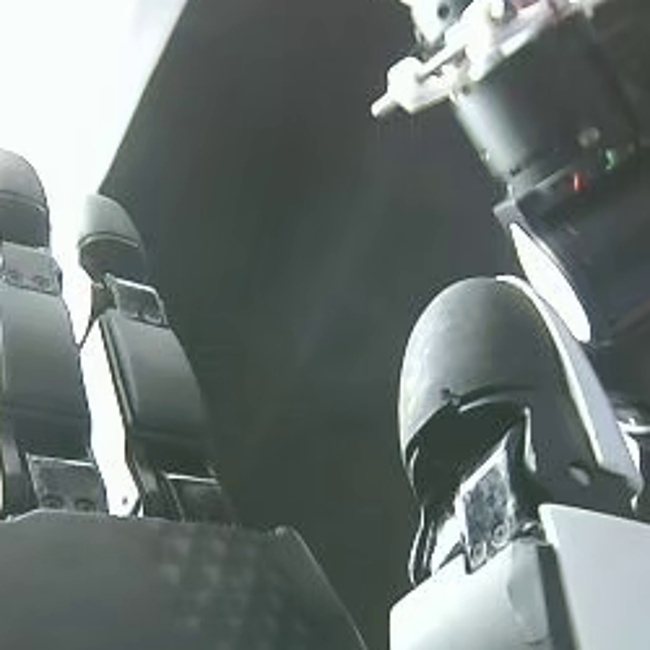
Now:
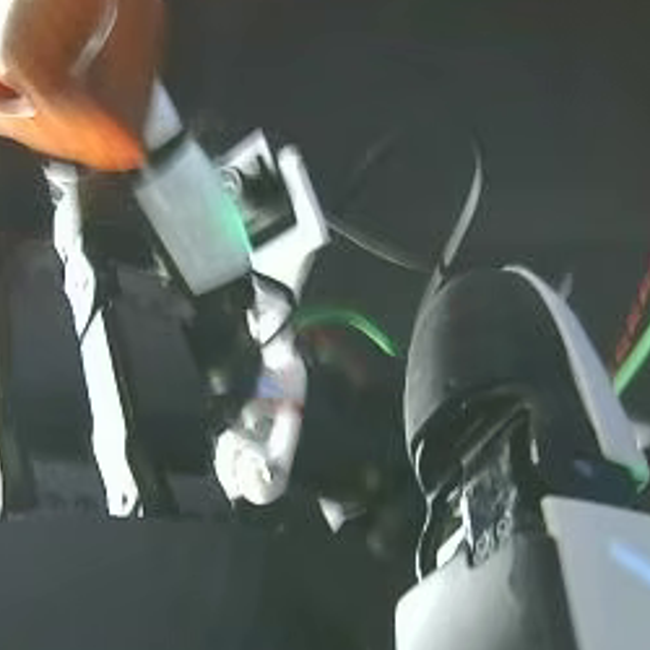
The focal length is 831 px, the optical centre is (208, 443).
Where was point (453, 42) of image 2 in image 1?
out of view
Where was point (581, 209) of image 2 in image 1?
out of view
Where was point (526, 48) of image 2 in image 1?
out of view
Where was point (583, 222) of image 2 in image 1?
out of view
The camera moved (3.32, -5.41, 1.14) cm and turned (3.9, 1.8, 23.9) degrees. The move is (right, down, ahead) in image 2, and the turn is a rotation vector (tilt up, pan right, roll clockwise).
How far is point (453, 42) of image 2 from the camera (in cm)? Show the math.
In image 1: out of view, so can't triangulate
Depth ≈ 66.5 cm
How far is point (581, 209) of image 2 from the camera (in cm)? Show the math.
In image 1: out of view, so can't triangulate
Depth ≈ 74.7 cm
